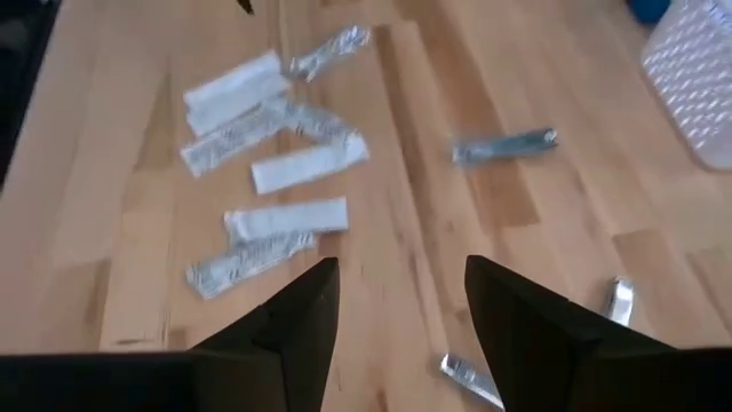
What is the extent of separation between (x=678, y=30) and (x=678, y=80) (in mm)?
37

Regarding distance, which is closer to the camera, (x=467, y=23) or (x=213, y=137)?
(x=213, y=137)

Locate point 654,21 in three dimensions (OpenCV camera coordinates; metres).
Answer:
(0.268, -0.176, 0.350)

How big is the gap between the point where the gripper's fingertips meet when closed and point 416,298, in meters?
0.145

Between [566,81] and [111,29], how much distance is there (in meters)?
0.440

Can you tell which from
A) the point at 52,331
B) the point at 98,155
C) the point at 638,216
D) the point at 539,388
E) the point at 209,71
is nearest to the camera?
the point at 539,388

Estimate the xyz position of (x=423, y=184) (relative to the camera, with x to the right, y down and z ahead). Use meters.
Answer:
(0.039, -0.016, 0.284)

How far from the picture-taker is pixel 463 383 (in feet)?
0.713

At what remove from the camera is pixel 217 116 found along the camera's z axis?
1.034ft

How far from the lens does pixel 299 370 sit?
0.216 ft

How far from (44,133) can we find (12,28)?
152 mm

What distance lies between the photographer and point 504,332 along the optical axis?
82 millimetres

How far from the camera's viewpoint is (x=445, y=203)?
277 millimetres

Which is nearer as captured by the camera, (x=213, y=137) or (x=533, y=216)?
(x=533, y=216)

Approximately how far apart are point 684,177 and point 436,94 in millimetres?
202

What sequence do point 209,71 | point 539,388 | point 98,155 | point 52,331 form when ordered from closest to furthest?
point 539,388
point 52,331
point 98,155
point 209,71

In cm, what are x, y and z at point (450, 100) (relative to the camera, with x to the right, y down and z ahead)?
(6.7, -9.1, 32.0)

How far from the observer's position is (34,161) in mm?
299

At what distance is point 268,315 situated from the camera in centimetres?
6.9

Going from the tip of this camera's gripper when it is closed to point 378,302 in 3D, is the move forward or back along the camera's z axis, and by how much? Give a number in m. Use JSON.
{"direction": "forward", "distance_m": 0.136}

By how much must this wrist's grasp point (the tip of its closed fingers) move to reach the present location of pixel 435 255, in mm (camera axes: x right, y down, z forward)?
(33, 16, 150)

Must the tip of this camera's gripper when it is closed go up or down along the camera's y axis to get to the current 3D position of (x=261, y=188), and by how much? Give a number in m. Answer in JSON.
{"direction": "up", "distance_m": 0.032}

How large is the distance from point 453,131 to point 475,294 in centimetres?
22.8

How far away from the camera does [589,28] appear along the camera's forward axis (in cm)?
35.5

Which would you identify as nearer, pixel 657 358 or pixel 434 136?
pixel 657 358

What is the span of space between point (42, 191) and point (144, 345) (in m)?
0.159

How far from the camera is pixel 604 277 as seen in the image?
249 millimetres
